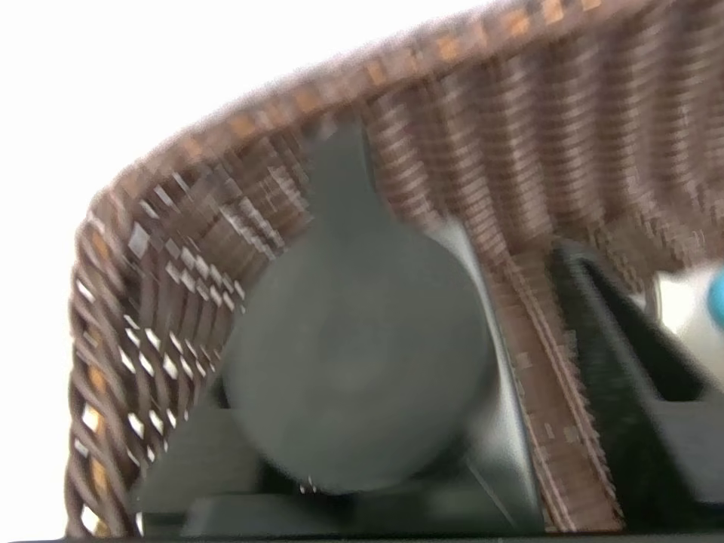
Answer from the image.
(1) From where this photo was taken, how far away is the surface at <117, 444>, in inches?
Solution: Roughly 4.8 in
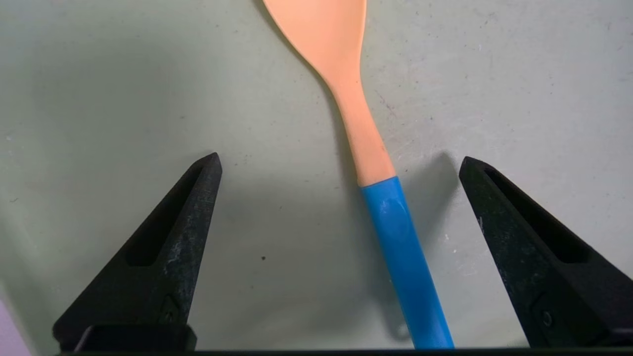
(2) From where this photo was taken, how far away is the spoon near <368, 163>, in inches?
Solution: Roughly 4.7 in
